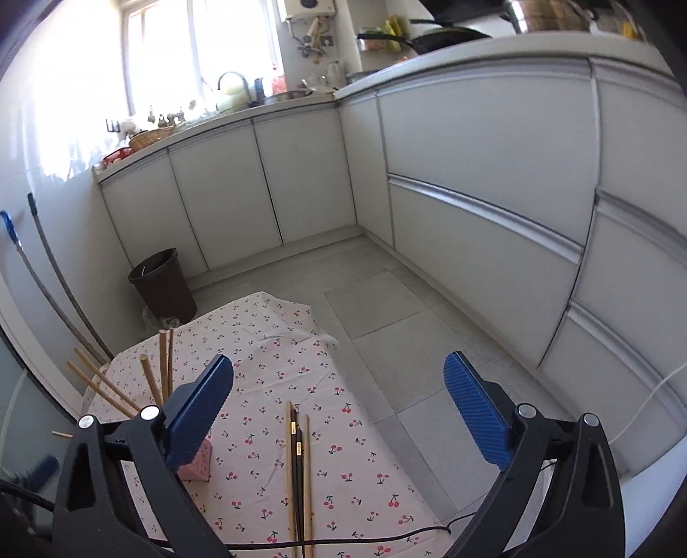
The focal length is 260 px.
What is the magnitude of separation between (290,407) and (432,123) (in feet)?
2.31

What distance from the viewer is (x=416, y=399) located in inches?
23.43

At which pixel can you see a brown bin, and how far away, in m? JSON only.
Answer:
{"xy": [162, 286], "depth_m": 0.887}

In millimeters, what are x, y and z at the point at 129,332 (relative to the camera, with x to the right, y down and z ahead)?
(-887, 206, 850)

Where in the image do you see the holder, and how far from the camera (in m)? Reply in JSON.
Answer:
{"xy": [199, 465], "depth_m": 0.257}

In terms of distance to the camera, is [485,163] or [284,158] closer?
[485,163]

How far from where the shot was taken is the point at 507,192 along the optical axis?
17.36 inches

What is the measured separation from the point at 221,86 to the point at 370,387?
155.0cm

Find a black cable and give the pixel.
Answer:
[343, 541]

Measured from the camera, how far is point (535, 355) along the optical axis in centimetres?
48.1

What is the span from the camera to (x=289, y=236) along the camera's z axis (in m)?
1.28

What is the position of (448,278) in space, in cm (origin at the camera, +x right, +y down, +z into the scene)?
(33.6, -1.7, 76.8)

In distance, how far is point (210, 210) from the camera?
1075 millimetres

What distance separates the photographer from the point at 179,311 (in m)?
0.97

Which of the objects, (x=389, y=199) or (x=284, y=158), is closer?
(x=389, y=199)

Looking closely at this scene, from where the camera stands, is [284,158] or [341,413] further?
[284,158]

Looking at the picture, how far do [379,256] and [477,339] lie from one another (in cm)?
63.3

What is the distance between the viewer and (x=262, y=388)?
1.293 feet

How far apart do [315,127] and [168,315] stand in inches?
41.34

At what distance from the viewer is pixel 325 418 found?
33.6 centimetres
